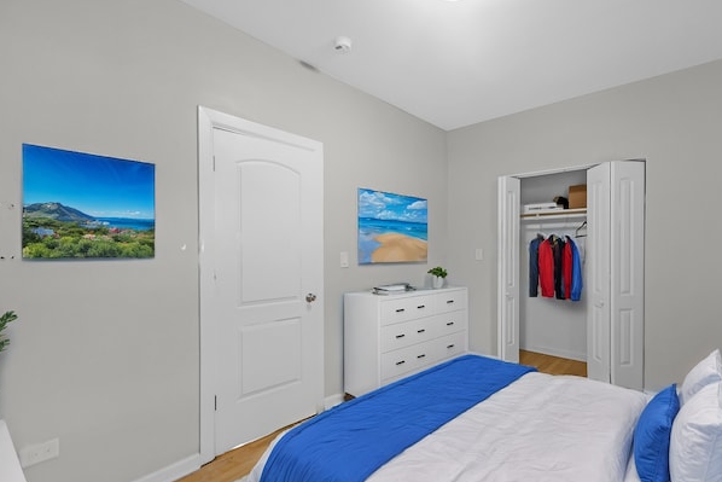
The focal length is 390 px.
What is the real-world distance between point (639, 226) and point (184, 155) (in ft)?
11.3

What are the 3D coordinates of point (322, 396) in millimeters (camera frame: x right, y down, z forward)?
(-293, 1201, 3004)

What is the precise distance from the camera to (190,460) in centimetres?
220

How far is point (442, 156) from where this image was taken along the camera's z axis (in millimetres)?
4421

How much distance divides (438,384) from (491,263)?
235 centimetres

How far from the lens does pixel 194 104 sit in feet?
7.50

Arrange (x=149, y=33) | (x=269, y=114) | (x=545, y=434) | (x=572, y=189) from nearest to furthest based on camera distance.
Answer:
(x=545, y=434), (x=149, y=33), (x=269, y=114), (x=572, y=189)

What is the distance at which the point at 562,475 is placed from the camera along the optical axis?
1202mm

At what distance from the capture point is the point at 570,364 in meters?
4.16

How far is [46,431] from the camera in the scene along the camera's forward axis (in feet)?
5.68

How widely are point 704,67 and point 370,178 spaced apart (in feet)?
8.75

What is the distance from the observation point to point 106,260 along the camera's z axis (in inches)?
76.3

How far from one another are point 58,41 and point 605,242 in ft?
12.6

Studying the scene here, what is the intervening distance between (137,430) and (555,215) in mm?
4092

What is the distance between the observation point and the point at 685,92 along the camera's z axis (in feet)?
10.0

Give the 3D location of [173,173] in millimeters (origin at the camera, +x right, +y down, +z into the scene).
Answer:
(-1046, -376, 2183)

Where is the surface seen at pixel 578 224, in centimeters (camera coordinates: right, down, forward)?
(235, -18, 423)

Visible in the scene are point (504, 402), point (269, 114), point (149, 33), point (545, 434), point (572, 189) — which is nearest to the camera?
point (545, 434)

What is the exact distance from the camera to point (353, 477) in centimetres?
122

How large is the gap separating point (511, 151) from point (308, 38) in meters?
2.39

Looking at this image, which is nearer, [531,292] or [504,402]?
[504,402]

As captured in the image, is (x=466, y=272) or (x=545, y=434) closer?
(x=545, y=434)
